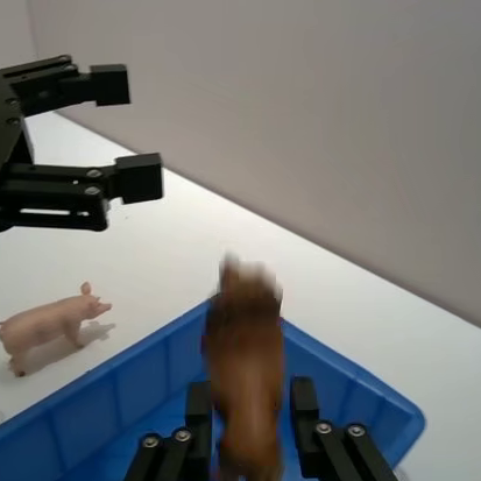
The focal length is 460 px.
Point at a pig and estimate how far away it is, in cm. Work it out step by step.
Position in the image: (35, 326)
Edge pixels: (6, 351), (106, 304)
Span in pixels = √((106 - 6)² + (351 - 304)²) = 110 px
Actual span ≈ 8.9 cm
Distance from the camera = focal length · actual span / span in pixels = 460 · 8.9 / 110 = 37.2 cm
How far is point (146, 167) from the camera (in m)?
0.184
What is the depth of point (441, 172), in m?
0.448
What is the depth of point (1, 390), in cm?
36.7
